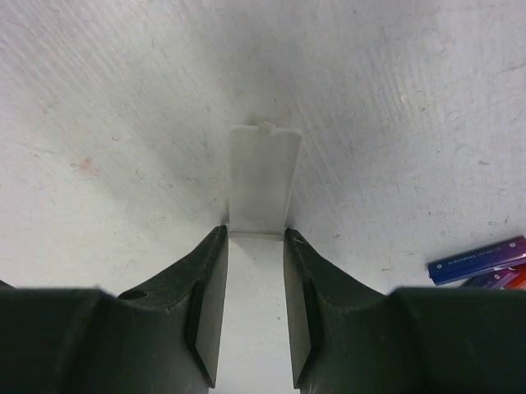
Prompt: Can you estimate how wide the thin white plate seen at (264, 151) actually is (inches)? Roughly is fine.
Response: 1 in

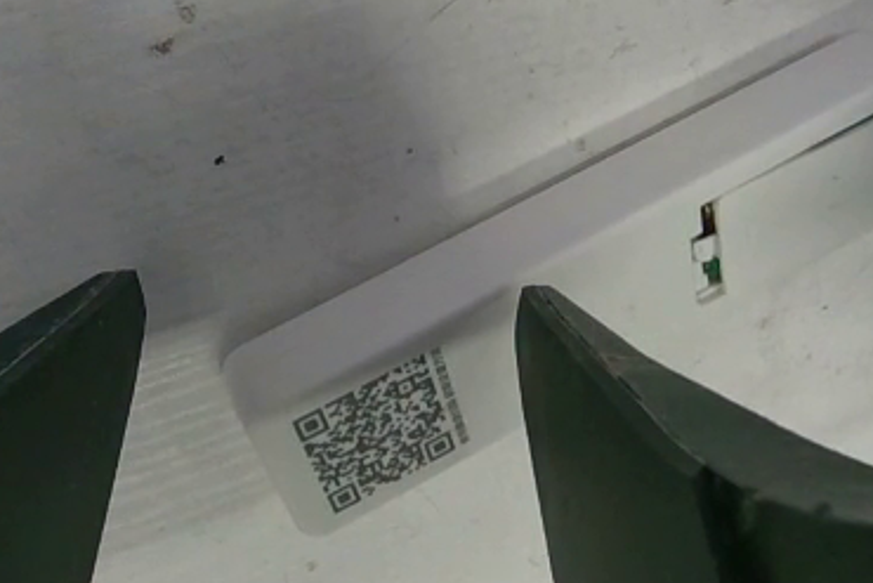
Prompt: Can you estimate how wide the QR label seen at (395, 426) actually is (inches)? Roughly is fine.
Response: 1 in

